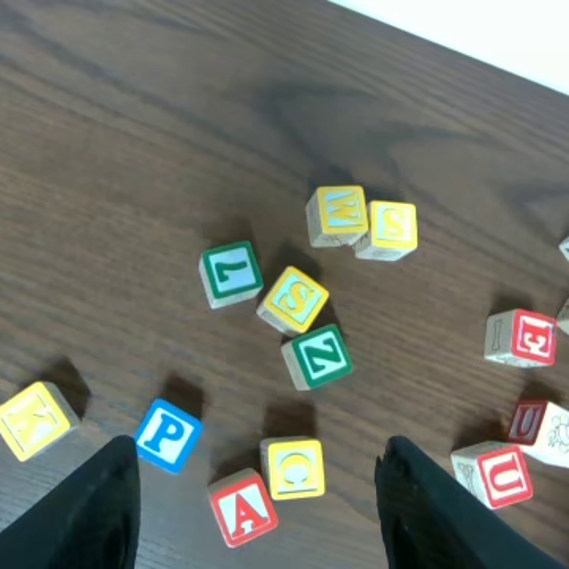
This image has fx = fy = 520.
I need to know whether the block at 35,418 is less than 20 inches from the hand's fingertips. (yes/no) Yes.
The yellow cube at 291,305: nearer than 20 inches to the end effector's fingertips? (yes/no) Yes.
